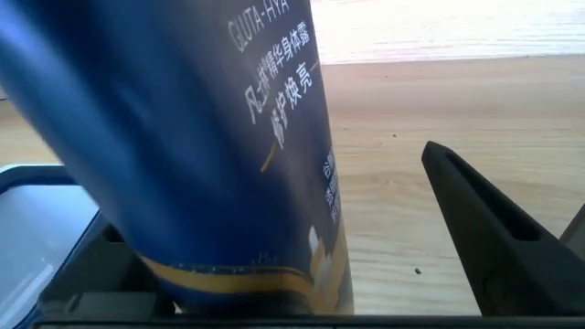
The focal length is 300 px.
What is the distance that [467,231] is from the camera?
9.2cm

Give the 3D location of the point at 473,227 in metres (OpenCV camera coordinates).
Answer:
(0.054, 0.018, 0.090)

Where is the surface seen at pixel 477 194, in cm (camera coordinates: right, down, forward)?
(5.7, 0.9, 9.2)

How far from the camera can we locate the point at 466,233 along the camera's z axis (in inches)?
3.65

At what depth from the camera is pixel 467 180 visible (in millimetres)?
97

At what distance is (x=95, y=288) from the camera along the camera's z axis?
2.51 inches

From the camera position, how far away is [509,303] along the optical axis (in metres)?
0.07

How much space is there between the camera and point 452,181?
0.10m

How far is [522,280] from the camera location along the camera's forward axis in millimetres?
70

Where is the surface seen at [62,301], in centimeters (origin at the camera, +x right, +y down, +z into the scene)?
(-4.7, 2.8, 6.1)

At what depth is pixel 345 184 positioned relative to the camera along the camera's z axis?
0.21 metres

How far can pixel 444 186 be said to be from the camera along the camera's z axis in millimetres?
104
